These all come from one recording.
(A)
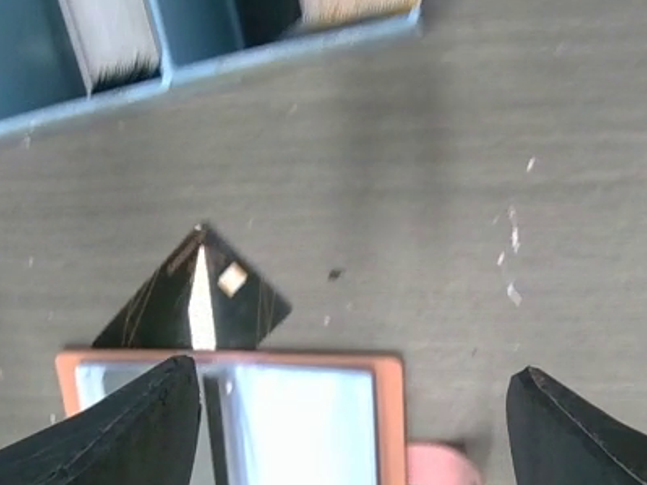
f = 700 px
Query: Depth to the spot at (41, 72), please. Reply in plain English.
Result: From the viewpoint of this photo, the spot at (41, 72) is 0.271 meters away.
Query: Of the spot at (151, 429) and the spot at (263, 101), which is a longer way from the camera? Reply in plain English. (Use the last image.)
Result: Of the spot at (151, 429) and the spot at (263, 101), the camera is farther from the spot at (263, 101).
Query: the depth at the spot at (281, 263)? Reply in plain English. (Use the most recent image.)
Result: The spot at (281, 263) lies at roughly 0.294 meters from the camera.
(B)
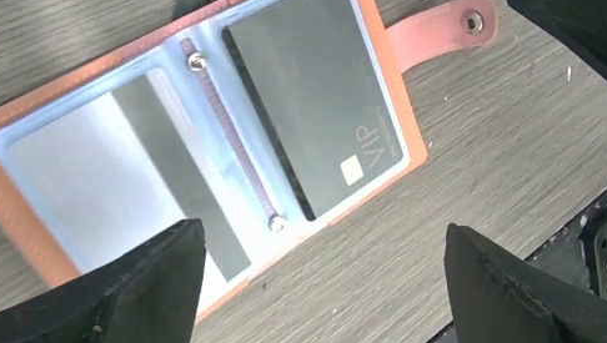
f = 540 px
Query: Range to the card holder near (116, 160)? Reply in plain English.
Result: The card holder near (116, 160) has a depth from the camera of 0.182 meters.
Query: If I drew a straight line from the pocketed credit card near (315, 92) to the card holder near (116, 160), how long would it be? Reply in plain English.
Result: From the pocketed credit card near (315, 92) to the card holder near (116, 160) it is 0.079 meters.
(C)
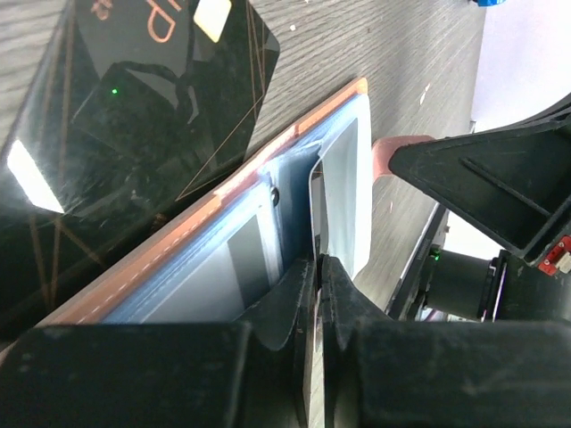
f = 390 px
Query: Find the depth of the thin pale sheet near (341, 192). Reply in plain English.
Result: As far as I can tell, the thin pale sheet near (341, 192) is 0.159 meters from the camera.
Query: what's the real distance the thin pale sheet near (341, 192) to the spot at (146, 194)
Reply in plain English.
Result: The thin pale sheet near (341, 192) and the spot at (146, 194) are 0.091 meters apart.
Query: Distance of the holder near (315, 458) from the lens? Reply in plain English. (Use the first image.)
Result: Measured from the camera, the holder near (315, 458) is 0.303 meters away.
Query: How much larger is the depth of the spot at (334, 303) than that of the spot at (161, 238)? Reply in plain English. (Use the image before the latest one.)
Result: The depth of the spot at (334, 303) exceeds that of the spot at (161, 238) by 0.128 meters.
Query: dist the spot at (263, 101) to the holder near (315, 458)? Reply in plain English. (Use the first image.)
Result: A string stretched from the spot at (263, 101) to the holder near (315, 458) would measure 0.152 meters.
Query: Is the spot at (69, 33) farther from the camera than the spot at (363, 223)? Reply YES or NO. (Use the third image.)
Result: NO
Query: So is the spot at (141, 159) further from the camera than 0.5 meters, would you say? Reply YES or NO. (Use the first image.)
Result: NO
